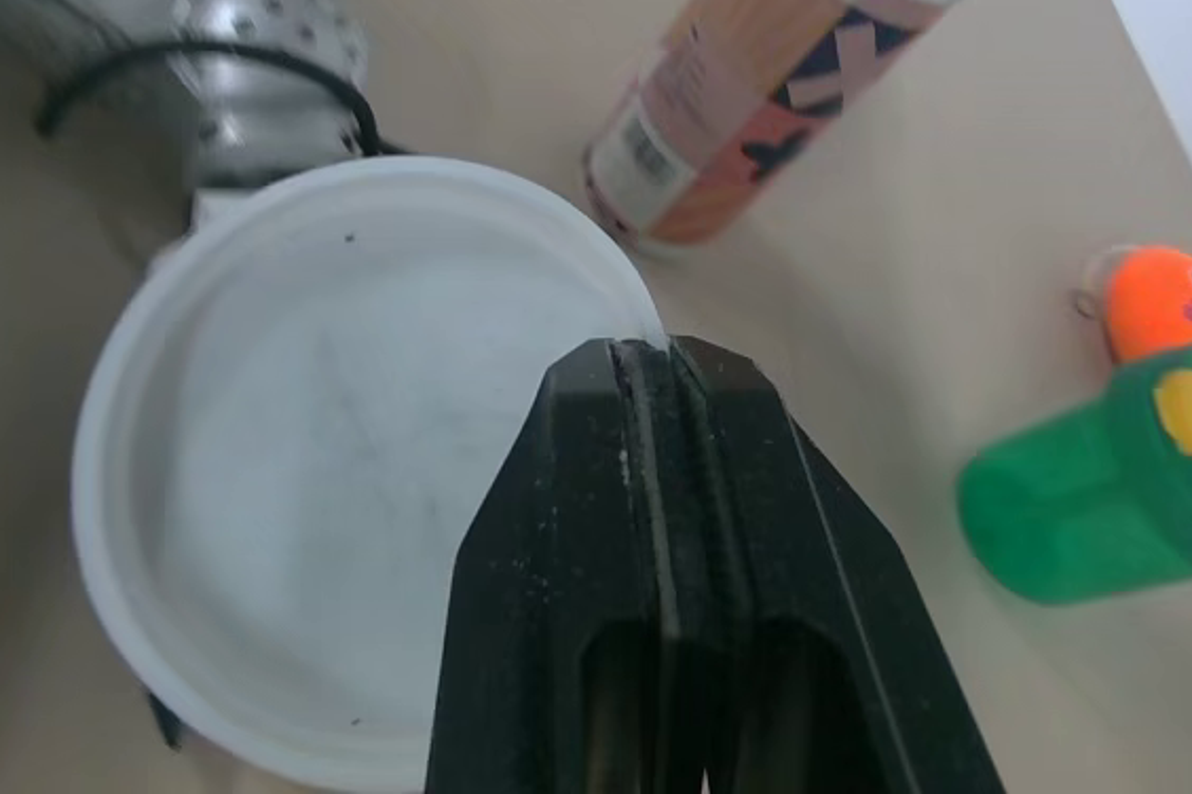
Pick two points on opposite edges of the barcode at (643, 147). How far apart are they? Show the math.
Physical size ~ 2.6 cm
Edges: (628, 125), (666, 181)
Apparent size = sqrt((666 - 628)**2 + (181 - 125)**2) = 68 px
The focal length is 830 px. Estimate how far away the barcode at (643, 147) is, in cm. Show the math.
Depth = focal length * physical size / apparent size = 830 * 2.6 / 68 = 31.7 cm
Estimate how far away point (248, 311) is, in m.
0.11
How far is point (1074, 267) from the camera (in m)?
0.44
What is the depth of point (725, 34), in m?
0.26
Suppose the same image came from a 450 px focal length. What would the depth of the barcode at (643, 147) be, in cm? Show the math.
Depth = focal length * physical size / apparent size = 450 * 2.6 / 68 = 17.2 cm
